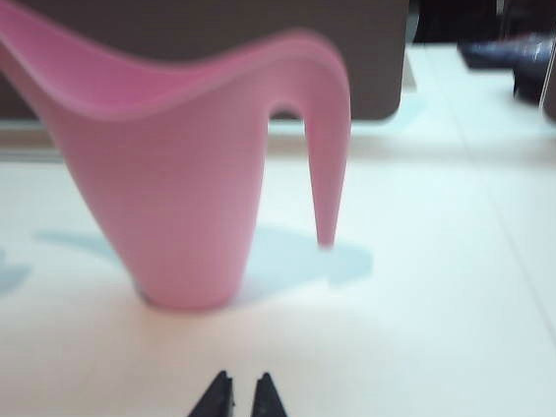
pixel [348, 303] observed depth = 37.3 cm
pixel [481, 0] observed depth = 246.4 cm
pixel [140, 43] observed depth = 69.1 cm
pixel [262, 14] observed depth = 63.6 cm
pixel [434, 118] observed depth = 76.3 cm
